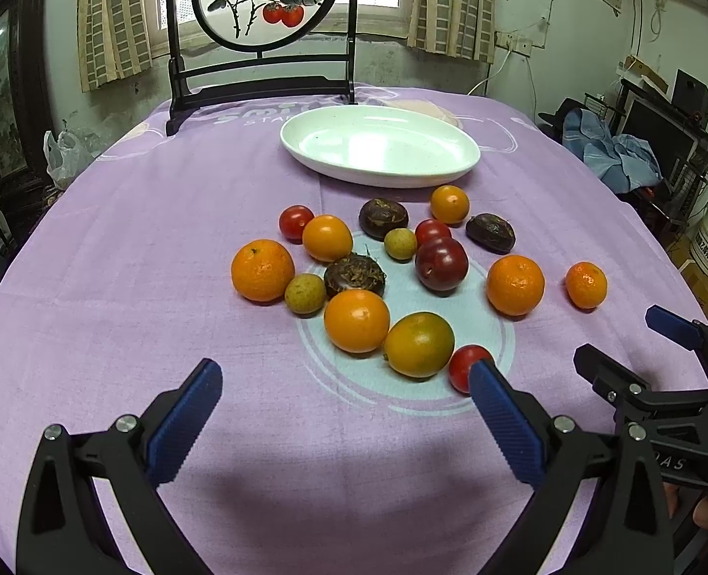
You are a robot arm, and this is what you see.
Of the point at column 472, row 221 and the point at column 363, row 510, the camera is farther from the point at column 472, row 221.
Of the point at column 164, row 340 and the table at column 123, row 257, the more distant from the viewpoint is the table at column 123, row 257.
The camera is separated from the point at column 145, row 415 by 6.7 centimeters.
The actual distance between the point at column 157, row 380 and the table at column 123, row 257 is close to 13.9 centimeters.
